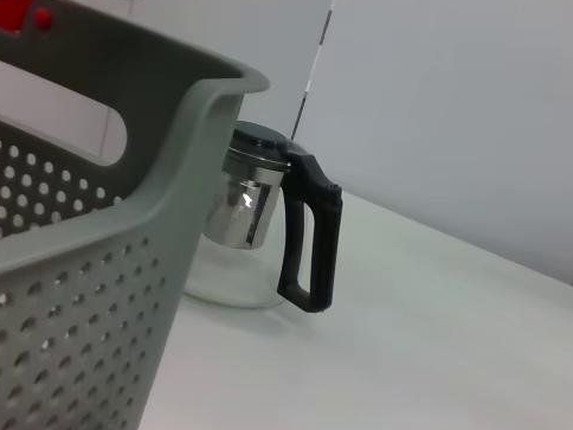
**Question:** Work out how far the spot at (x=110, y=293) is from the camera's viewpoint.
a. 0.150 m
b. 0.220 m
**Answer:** b. 0.220 m

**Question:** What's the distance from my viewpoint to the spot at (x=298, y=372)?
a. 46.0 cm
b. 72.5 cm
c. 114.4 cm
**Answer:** a. 46.0 cm

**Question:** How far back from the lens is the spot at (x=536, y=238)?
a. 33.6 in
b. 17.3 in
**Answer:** a. 33.6 in

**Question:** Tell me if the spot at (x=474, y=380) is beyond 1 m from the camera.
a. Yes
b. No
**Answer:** b. No

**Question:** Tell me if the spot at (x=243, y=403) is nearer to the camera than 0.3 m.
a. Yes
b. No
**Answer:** b. No

